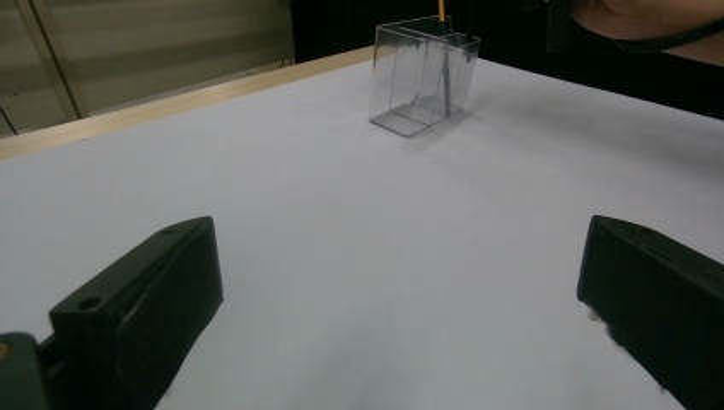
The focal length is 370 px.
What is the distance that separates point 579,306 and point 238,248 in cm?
22.3

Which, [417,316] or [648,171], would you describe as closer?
[417,316]

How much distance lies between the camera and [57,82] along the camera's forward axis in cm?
117.5

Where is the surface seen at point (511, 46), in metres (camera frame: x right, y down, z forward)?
(0.411, -0.438, 1.019)

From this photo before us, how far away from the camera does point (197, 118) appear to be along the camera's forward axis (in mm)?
397

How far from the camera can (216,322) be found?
0.661 feet

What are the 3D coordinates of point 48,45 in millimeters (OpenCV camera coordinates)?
(-961, -490, 1126)

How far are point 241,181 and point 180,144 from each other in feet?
0.297

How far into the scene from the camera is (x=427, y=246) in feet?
0.869

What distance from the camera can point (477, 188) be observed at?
32.9 centimetres

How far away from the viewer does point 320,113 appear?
0.429 meters

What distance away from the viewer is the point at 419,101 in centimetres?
37.7

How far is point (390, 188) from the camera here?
1.046ft

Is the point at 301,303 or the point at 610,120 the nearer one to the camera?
the point at 301,303

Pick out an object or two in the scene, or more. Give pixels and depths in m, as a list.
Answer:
- box (422, 77): 0.360 m

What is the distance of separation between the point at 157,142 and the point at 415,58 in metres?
0.256

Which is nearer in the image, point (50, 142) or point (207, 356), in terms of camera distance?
point (207, 356)

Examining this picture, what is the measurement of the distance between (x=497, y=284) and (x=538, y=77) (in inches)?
19.31
